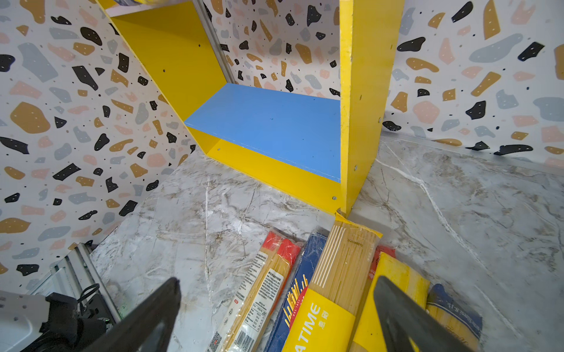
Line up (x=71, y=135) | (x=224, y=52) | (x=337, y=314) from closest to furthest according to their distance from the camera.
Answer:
1. (x=337, y=314)
2. (x=71, y=135)
3. (x=224, y=52)

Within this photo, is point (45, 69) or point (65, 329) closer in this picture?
point (65, 329)

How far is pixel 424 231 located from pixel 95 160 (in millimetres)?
858

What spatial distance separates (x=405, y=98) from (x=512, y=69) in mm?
176

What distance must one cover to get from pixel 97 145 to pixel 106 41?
0.268 metres

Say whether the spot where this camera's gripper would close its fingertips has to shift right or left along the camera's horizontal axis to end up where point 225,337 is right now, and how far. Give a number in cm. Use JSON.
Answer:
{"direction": "left", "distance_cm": 9.0}

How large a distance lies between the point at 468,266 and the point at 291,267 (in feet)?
1.013

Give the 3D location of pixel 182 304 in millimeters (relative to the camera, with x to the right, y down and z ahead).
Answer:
(-203, 263, 423)

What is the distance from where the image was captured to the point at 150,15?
17.74 inches

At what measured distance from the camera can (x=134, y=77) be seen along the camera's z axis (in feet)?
1.955

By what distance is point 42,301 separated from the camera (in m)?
0.327

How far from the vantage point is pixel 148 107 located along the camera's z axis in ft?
2.124

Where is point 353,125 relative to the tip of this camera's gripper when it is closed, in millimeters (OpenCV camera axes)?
(103, -111, 171)

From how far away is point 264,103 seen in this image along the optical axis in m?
0.540

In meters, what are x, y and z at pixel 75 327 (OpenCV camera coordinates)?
(-0.363, 0.258, 0.354)

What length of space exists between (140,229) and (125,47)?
0.490 m

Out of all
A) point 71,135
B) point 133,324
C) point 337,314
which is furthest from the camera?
point 71,135

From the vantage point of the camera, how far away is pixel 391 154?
1.691ft

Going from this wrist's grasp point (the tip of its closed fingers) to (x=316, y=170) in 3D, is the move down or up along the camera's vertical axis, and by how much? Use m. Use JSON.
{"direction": "up", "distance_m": 0.056}

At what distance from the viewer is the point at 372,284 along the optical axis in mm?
322

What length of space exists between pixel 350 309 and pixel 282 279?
12.8 centimetres

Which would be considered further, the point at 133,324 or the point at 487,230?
the point at 487,230

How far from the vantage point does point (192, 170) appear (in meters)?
0.674

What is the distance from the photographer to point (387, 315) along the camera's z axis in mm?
84

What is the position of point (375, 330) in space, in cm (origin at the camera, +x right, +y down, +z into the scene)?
(14.2, 21.3, 28.6)

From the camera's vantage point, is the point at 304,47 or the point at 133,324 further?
the point at 304,47

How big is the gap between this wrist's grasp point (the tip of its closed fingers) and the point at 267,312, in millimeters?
318
